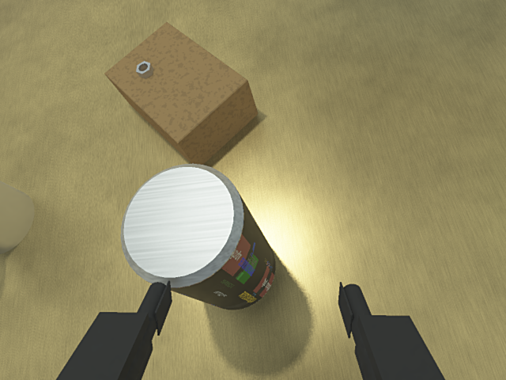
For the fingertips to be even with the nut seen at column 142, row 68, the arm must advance 20.4 centimeters.
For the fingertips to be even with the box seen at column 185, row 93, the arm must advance 17.8 centimeters.
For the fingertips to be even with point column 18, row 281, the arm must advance 13.0 centimeters.
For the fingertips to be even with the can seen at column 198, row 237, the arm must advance 1.6 centimeters.
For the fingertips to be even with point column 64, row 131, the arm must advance 24.0 centimeters.
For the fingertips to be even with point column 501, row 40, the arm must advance 22.0 centimeters.
